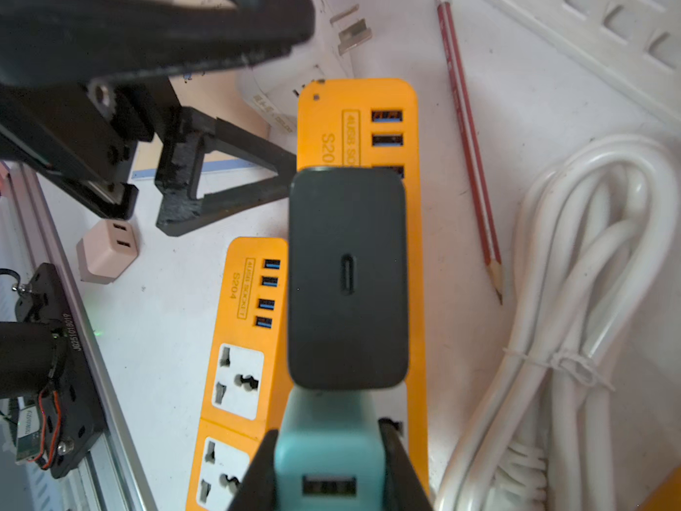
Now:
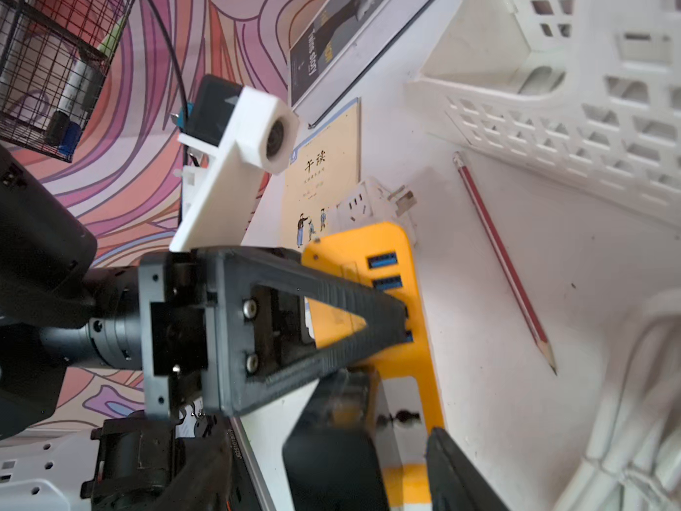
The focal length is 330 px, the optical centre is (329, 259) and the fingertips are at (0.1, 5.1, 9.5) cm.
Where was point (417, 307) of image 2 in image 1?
[415, 170]
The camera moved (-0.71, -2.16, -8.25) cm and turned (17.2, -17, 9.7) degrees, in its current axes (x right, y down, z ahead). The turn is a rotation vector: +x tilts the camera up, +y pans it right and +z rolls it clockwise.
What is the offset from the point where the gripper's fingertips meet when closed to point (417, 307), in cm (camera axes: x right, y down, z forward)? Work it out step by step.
Same point in image 1: (415, 170)
Lens distortion: small
Without the rotation = (415, 170) rotated by (-17.2, 17, -9.7) degrees = (515, 244)
Shift in x = 515 - 417 = 98 px
Pixels from centre = 515 - 329 = 186 px
Depth = (focal length * move right - pixels from centre * move ahead) / shift = (330 * (-0.71) - 186 * (-8.25)) / 98 = (-234.3 - (-1534.5)) / 98 = 1300.2 / 98 = 13.3 cm
Right of the camera = (x - centre x) * depth / focal length = (417 - 329) * 13.3 / 330 = 3.5 cm
Down from the camera = (y - centre y) * depth / focal length = (307 - 259) * 13.3 / 330 = 1.9 cm
From the fingertips = (right, down, depth) - fingertips = (3.5, 1.9, 13.3) - (0.1, 5.1, 9.5) = (3.4, -3.2, 3.8) cm
If I closed now, would that point be between the fingertips? no
